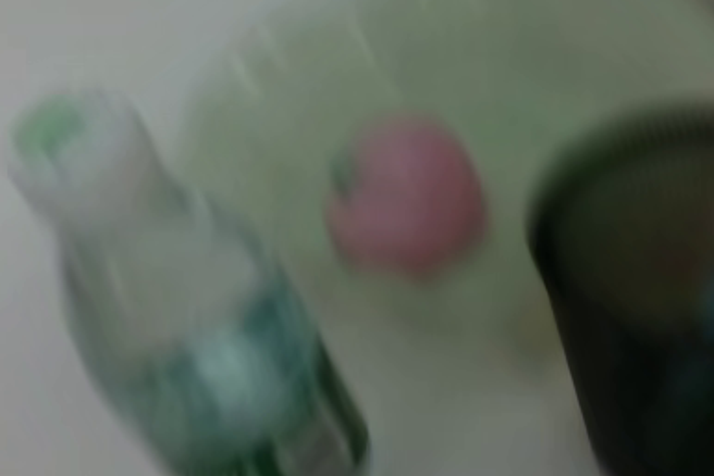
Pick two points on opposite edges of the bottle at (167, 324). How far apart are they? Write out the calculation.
Real size ≈ 5.7 cm
Opposite edges: (95, 379), (265, 251)
Apparent size = sqrt((265 - 95)^2 + (379 - 251)^2) = 213 px
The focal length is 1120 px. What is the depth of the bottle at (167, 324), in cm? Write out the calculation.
Distance from the camera = focal length * real size / apparent size = 1120 * 5.7 / 213 = 30.0 cm
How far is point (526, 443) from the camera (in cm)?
36.0
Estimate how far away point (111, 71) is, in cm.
60.4
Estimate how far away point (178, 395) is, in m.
0.289
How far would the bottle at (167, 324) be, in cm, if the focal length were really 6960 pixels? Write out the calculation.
Distance from the camera = focal length * real size / apparent size = 6960 * 5.7 / 213 = 186.3 cm
